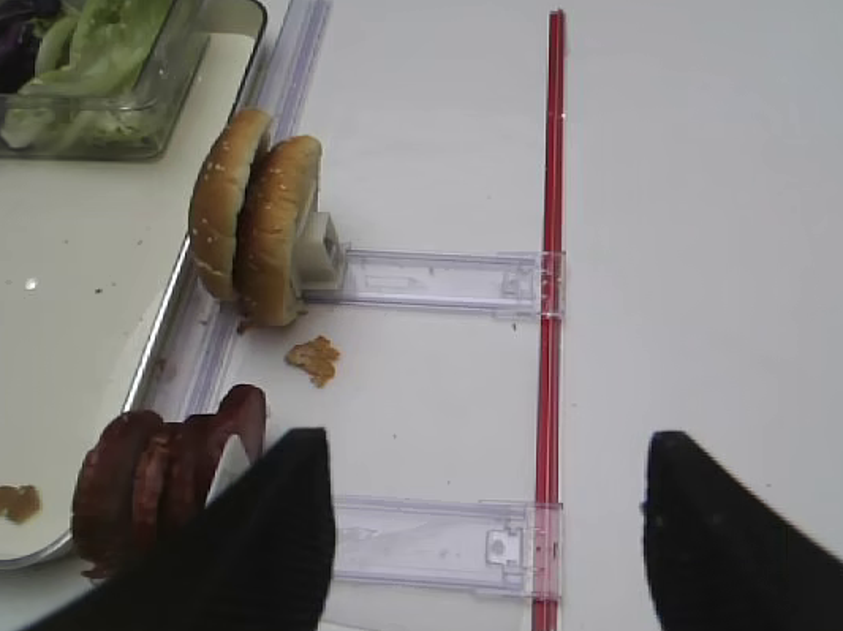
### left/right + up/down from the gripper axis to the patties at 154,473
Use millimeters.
left: 113 mm; down: 92 mm

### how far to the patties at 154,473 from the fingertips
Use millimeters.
188 mm

